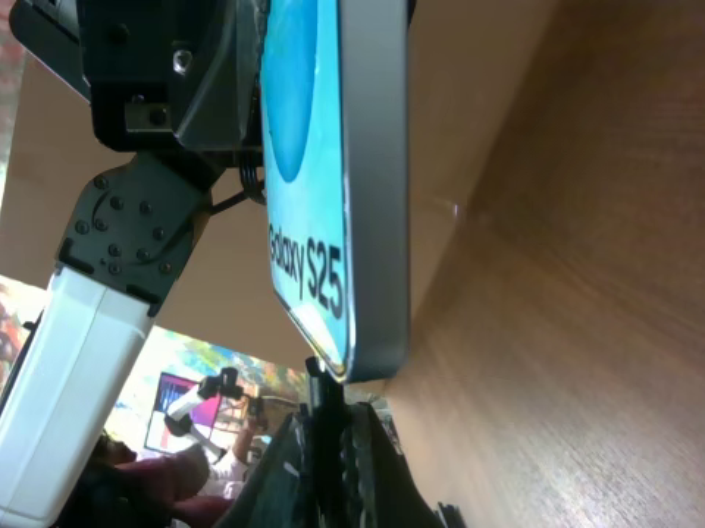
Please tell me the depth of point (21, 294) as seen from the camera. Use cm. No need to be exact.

216 centimetres

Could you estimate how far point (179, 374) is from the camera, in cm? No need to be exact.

224 centimetres

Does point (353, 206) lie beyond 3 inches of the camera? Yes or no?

No

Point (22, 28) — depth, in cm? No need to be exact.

20 centimetres

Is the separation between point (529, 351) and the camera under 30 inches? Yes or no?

Yes

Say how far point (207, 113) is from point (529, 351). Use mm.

526 millimetres

